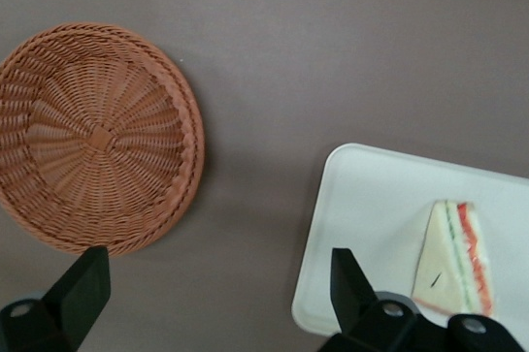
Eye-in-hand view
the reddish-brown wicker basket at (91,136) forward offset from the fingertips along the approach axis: 34.5 cm
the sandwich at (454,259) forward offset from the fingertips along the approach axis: 28.0 cm
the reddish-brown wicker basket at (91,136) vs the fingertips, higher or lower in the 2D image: higher
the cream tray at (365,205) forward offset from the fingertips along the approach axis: 32.2 cm
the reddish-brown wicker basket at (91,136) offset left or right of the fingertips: 20.0 cm to the left
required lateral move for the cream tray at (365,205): right
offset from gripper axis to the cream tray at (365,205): 16.5 cm to the right / 9.9 cm down
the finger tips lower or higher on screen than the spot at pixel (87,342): higher
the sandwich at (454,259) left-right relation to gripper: right
